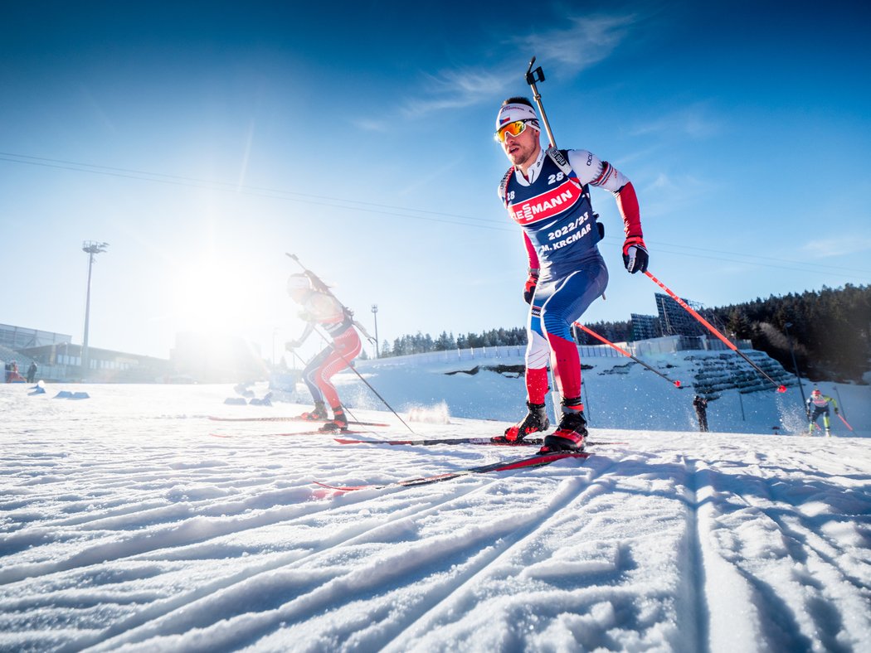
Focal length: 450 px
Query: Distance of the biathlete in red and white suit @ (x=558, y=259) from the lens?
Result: 205 centimeters or so.
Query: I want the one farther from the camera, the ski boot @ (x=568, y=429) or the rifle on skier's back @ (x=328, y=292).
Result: The rifle on skier's back, it's more distant.
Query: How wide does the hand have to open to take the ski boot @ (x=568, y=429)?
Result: Roughly 11 centimeters.
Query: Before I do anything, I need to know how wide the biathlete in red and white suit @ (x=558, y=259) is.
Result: Roughly 53 centimeters.
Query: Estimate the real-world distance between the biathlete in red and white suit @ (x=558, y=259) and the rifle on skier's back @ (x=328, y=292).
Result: Roughly 226 centimeters in a straight line.
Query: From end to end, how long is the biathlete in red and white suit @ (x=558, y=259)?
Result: around 159 centimeters
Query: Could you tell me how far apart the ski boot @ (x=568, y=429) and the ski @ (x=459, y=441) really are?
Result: Just about 59 centimeters.
